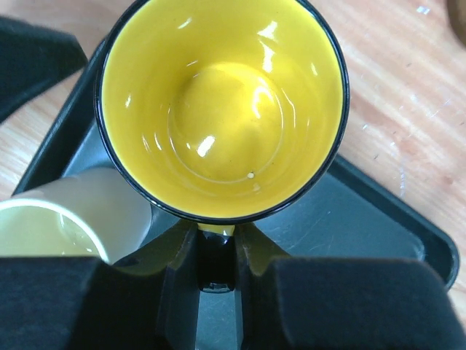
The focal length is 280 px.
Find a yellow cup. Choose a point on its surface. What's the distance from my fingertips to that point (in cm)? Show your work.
Where the fingertips would meet: pixel (218, 210), depth ≈ 14.9 cm
Yellow cup: pixel (222, 95), depth ≈ 14.8 cm
Forward = object depth − fingertip depth = 14.8 − 14.9 = -0.1 cm
Right of the fingertips ≈ 0.2 cm
Down from the fingertips ≈ -6.0 cm
Distance = √(forward² + right² + down²) = √((-0.1)² + 0.2² + (-6.0)²) = 6.0 cm
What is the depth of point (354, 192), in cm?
24.5
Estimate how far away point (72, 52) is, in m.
0.100
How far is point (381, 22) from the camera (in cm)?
22.1
